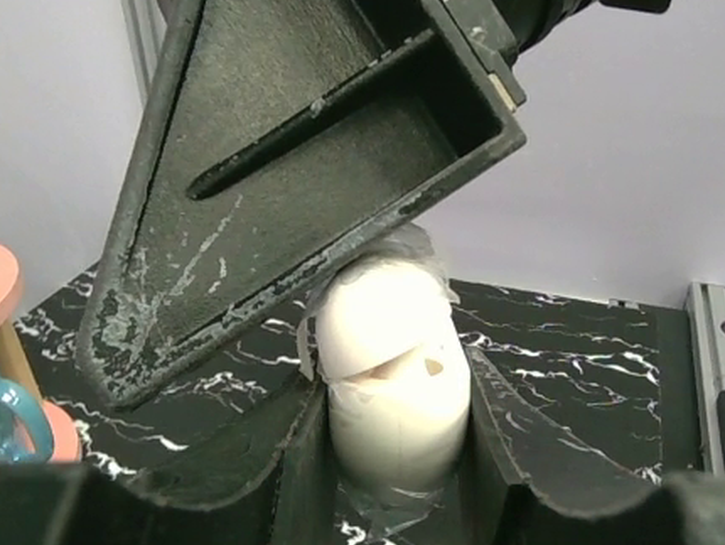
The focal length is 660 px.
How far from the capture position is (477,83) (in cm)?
10.8

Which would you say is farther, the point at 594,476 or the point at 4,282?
the point at 4,282

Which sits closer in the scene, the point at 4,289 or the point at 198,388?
the point at 4,289

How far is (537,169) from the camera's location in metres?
0.790

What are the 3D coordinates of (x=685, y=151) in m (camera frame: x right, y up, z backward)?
(0.369, 0.139, -0.727)

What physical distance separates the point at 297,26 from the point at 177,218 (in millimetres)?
40

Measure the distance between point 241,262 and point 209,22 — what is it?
0.137 feet

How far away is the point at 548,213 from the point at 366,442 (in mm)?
753

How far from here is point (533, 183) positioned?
801 mm

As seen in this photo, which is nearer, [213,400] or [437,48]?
[437,48]

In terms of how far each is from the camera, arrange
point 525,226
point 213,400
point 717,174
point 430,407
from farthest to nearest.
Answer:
point 525,226 → point 717,174 → point 213,400 → point 430,407

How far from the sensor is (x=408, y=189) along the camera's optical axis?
11.9 cm

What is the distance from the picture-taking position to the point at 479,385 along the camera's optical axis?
114mm

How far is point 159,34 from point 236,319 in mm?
864

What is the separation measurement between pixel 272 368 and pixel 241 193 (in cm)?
58.9

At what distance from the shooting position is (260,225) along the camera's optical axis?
113 millimetres

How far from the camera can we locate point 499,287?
0.808 metres

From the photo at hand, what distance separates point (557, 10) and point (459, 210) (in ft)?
2.262

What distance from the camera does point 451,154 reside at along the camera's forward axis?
0.400ft

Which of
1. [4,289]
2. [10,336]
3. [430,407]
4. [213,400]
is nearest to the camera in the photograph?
[430,407]

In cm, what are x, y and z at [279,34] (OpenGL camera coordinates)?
(-1.5, 4.2, -11.7)

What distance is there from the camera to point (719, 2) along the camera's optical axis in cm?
64.4

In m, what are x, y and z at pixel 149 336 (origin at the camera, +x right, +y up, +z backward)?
(-0.034, -0.010, -0.107)
